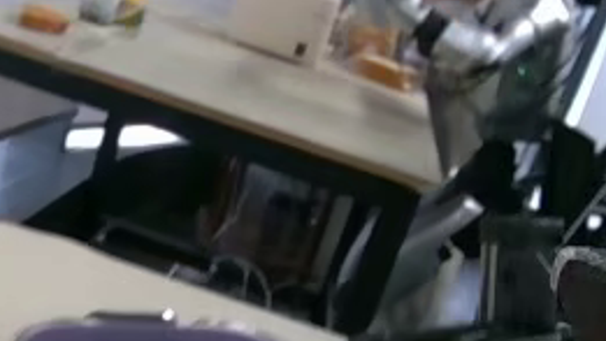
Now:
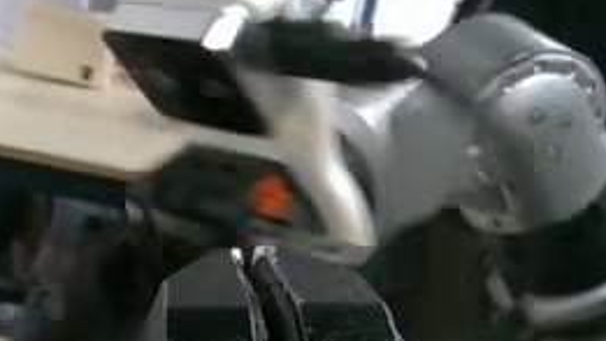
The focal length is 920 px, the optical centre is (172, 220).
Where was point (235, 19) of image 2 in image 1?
moved
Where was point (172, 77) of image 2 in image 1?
moved
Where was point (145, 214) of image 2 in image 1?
moved
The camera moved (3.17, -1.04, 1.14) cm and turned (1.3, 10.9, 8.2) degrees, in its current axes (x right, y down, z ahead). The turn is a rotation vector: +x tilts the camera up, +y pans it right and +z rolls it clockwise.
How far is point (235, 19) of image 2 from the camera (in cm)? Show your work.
Same point in image 1: it moved, so can't triangulate
Depth ≈ 22.8 cm
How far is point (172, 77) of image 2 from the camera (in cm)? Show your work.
Same point in image 1: it moved, so can't triangulate
Depth ≈ 24.8 cm
